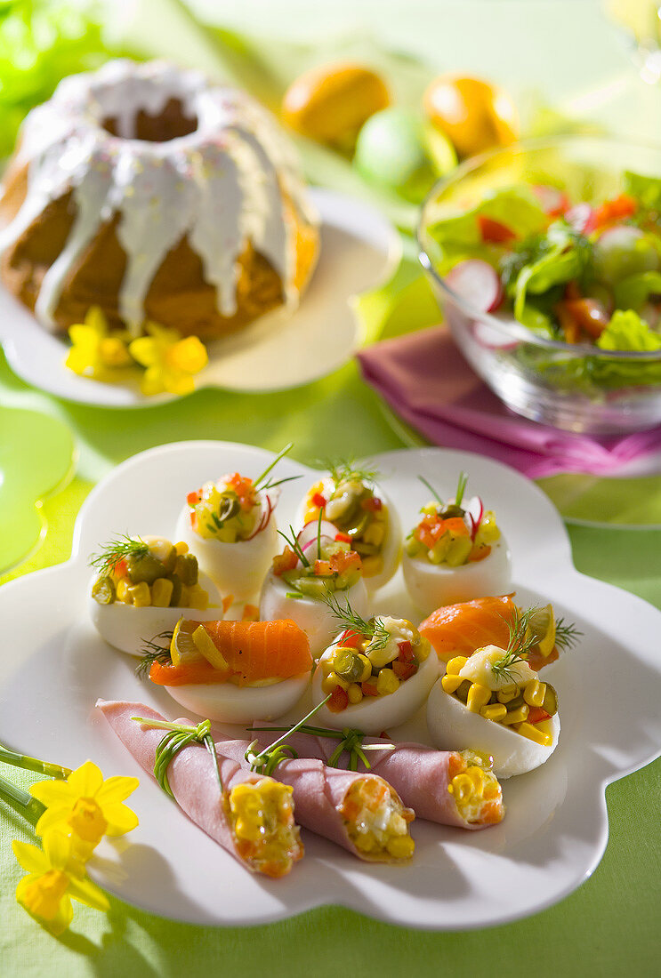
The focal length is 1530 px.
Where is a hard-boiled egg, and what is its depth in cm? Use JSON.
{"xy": [241, 700], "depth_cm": 58.0}
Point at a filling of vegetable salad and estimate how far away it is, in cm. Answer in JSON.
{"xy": [148, 574], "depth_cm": 60.7}
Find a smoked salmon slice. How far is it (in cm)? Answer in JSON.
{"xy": [469, 626], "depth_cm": 59.7}
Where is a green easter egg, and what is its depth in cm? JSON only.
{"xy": [401, 153], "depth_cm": 89.5}
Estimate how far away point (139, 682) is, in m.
0.611
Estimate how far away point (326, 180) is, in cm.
93.4
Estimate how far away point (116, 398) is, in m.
0.744
